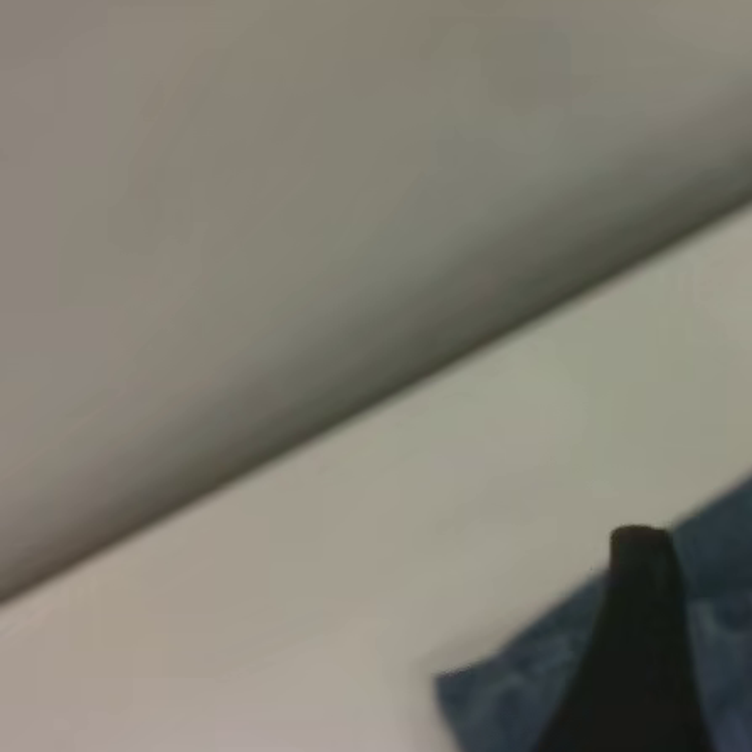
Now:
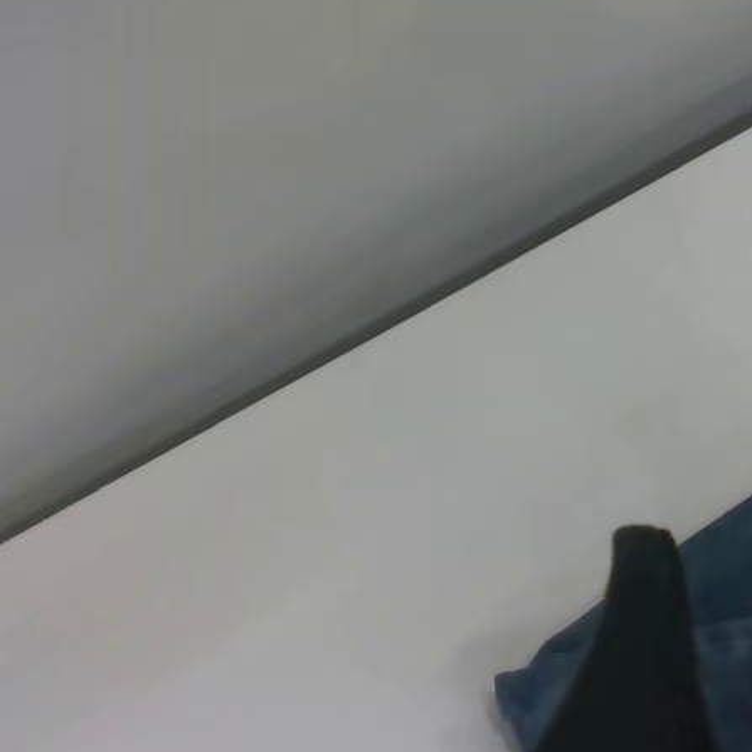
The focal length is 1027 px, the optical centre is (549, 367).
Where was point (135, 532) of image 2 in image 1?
[155, 552]
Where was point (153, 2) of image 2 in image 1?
[188, 1]
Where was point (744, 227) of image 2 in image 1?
out of view
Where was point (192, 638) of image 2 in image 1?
[206, 667]
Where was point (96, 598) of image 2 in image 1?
[111, 620]
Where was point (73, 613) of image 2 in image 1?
[86, 635]
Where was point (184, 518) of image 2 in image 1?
[205, 540]
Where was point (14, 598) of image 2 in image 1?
[27, 616]
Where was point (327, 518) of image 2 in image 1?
[352, 546]
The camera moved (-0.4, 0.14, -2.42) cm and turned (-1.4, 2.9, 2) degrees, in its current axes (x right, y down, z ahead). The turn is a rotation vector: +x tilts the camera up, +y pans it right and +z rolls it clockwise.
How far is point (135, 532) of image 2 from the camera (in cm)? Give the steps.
In image 1: (155, 552)
Lens distortion: small
Without the rotation = (155, 552) rotated by (1.4, -2.9, -2) degrees = (102, 545)
Shift in x = 102 − 135 = -33 px
Pixels from centre = 102 − 549 = -447 px
Depth = (focal length × move right − pixels from centre × move ahead) ÷ shift = (1027 × (-0.4) − (-447) × (-2.42)) ÷ (-33) = (-410.8 − 1081.74) ÷ (-33) = -1492.54 ÷ (-33) = 45.2 cm
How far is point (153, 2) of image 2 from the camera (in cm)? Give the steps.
In image 1: (188, 1)
Lens distortion: small
Without the rotation = (188, 1) rotated by (1.4, -2.9, -2) degrees = (111, -21)
Shift in x = 111 − 153 = -42 px
Pixels from centre = 111 − 549 = -438 px
Depth = (focal length × move right − pixels from centre × move ahead) ÷ shift = (1027 × (-0.4) − (-438) × (-2.42)) ÷ (-42) = (-410.8 − 1059.96) ÷ (-42) = -1470.76 ÷ (-42) = 35.0 cm
